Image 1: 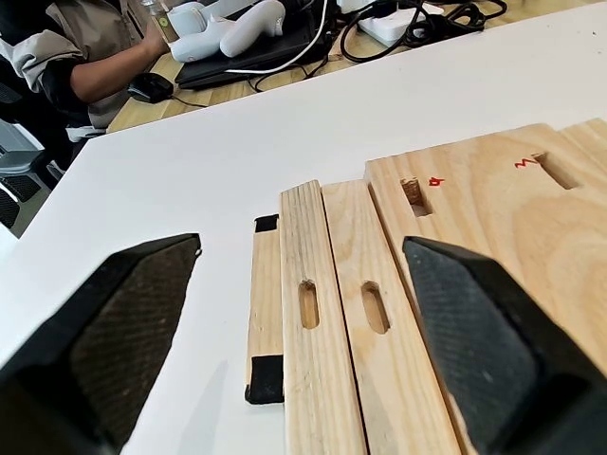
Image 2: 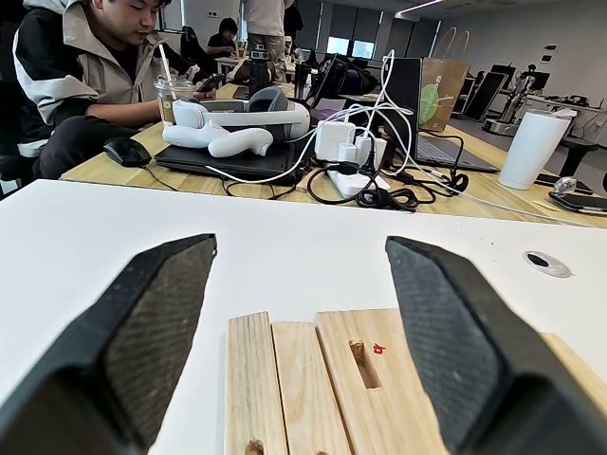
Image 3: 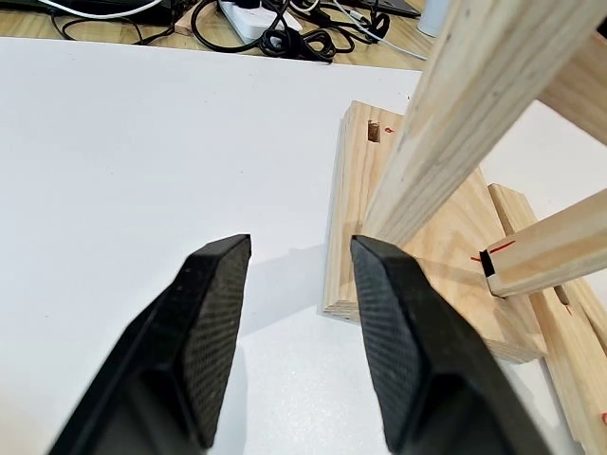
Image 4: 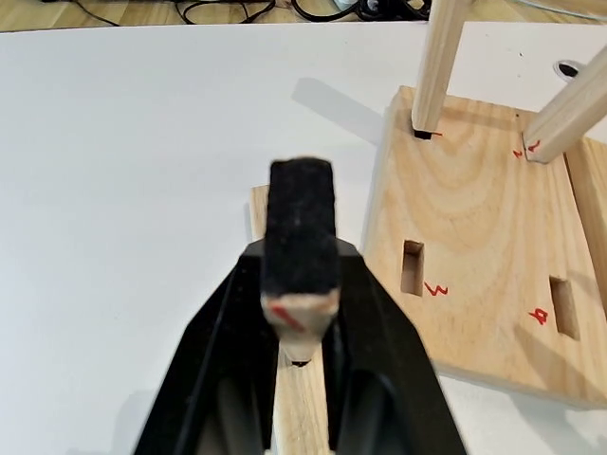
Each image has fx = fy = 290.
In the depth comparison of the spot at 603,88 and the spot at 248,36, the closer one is the spot at 603,88.
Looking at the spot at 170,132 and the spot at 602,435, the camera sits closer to the spot at 602,435.
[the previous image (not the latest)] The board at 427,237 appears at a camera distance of 21 centimeters.
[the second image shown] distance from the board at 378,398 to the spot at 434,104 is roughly 130 centimeters
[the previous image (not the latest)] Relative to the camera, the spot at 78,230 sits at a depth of 18 centimeters.
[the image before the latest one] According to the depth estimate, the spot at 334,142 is 30 centimeters from the camera.
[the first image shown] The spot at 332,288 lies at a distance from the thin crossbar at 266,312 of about 4 centimeters.
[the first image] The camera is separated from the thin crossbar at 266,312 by 17 centimeters.
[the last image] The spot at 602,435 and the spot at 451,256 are 13 centimeters apart.
